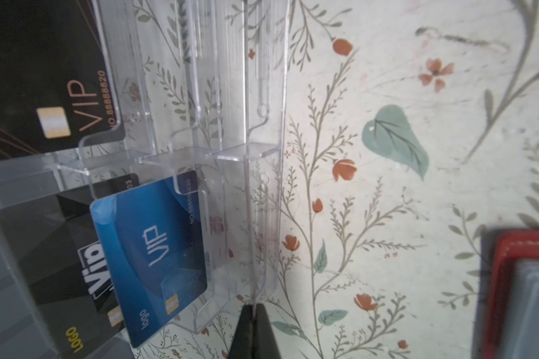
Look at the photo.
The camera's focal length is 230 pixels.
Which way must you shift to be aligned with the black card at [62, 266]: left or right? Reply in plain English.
Going by the photo, left.

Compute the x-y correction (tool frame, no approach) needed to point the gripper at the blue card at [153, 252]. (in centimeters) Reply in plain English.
Shift it 5.1 cm to the left and 0.8 cm up.

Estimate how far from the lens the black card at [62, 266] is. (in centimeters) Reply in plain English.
That's 9.8 cm.

